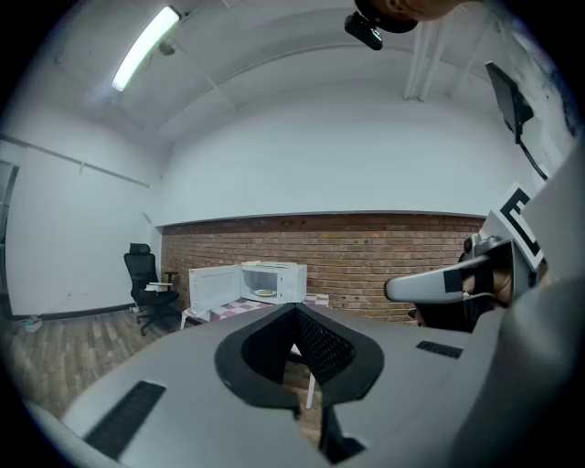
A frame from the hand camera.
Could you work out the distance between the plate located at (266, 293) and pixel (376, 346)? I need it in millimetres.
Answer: About 965 millimetres.
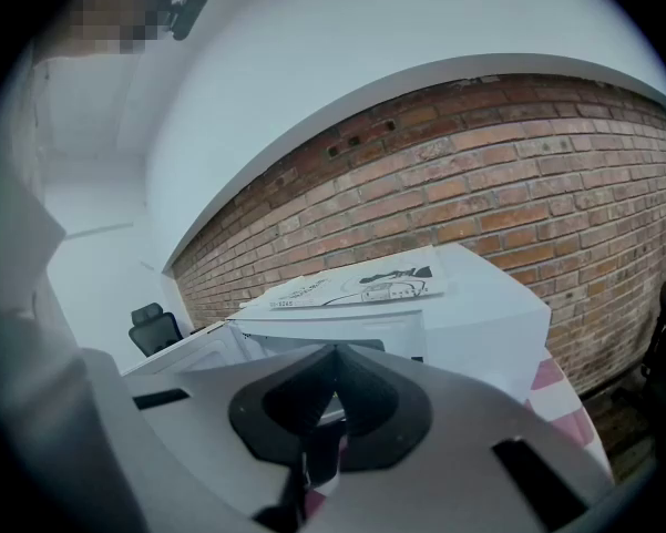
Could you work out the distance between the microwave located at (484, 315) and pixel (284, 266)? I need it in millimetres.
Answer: About 687 millimetres.
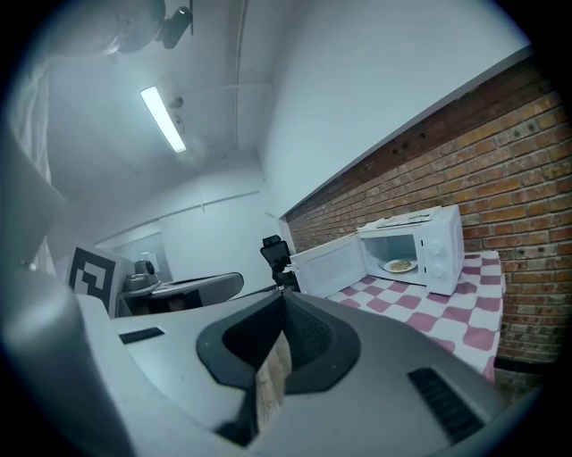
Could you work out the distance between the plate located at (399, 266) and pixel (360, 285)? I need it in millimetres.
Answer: About 201 millimetres.
